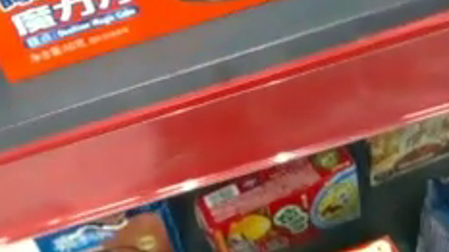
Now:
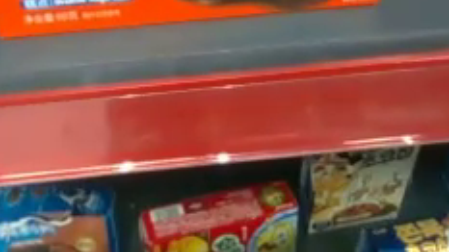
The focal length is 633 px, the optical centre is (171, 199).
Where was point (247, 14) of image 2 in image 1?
[265, 0]
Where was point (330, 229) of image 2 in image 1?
[393, 177]
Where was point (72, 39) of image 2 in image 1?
[85, 67]
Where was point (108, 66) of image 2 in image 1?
[128, 90]
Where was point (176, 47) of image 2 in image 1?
[195, 54]
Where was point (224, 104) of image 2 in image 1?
[259, 105]
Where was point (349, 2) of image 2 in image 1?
out of view
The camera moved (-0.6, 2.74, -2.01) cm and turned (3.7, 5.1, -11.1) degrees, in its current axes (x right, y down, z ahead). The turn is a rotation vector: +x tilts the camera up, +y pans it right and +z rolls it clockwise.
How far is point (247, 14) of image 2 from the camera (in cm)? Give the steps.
Same point in image 1: (265, 0)
Lens distortion: small
With the camera's turn undone = (265, 0) rotated by (-3.7, -5.1, 11.1) degrees = (239, 62)
Parallax in y = 62 - 14 = 48 px
Pixels from centre = 62 - 199 = -137 px
Depth = (focal length * move down - pixels from centre * move ahead) / parallax = (633 * 2.74 - (-137) * (-2.01)) / 48 = (1734.42 - 275.37) / 48 = 1459.05 / 48 = 30.4 cm
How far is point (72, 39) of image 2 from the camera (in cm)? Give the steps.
Same point in image 1: (85, 67)
Lens distortion: small
With the camera's turn undone = (85, 67) rotated by (-3.7, -5.1, 11.1) degrees = (52, 88)
Parallax in y = 88 - 39 = 49 px
Pixels from centre = 88 - 199 = -111 px
Depth = (focal length * move down - pixels from centre * move ahead) / parallax = (633 * 2.74 - (-111) * (-2.01)) / 49 = (1734.42 - 223.11) / 49 = 1511.31 / 49 = 30.8 cm
